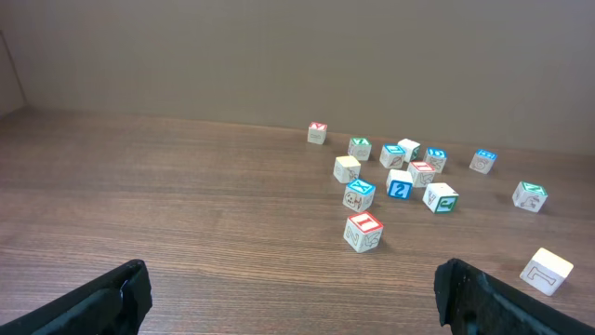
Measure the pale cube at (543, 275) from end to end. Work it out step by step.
True size ≈ 4.0 cm
Edge pixels: (535, 288), (556, 256)
Apparent size = sqrt((556 - 535)^2 + (288 - 256)^2) = 38 px
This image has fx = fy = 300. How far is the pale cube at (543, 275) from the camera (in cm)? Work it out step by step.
Depth = focal length * true size / apparent size = 300 * 4.0 / 38 = 31.6 cm
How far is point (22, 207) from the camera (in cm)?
34.9
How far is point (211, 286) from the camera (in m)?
0.28
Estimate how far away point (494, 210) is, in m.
0.44
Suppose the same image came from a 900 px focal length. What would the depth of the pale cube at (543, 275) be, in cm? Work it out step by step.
Depth = focal length * true size / apparent size = 900 * 4.0 / 38 = 94.7 cm
